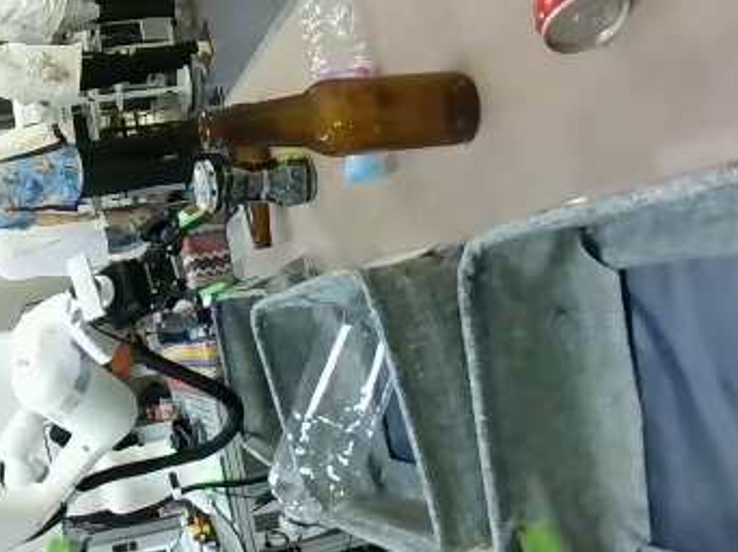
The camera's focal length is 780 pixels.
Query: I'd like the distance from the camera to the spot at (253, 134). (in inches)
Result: ~20.6 inches
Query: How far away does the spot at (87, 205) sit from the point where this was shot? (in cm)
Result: ~468.0 centimeters
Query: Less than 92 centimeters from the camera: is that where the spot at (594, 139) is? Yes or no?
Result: Yes
